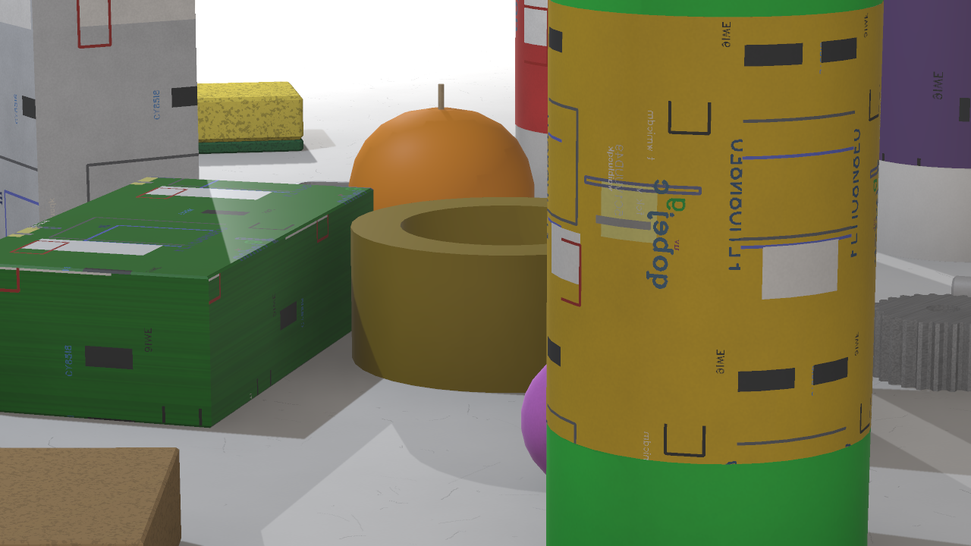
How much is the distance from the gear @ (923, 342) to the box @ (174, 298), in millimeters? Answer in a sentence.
The gear @ (923, 342) and the box @ (174, 298) sit about 256 millimeters from each other.
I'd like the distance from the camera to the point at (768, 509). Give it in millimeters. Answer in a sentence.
The point at (768, 509) sits 702 millimeters from the camera.
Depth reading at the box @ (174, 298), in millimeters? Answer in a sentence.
The box @ (174, 298) sits 879 millimeters from the camera.
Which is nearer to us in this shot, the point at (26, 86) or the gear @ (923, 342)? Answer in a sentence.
From the camera's viewpoint, the closer of the point at (26, 86) and the gear @ (923, 342) is the gear @ (923, 342).
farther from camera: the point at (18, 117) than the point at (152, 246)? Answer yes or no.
Yes
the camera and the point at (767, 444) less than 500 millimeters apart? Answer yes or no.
No
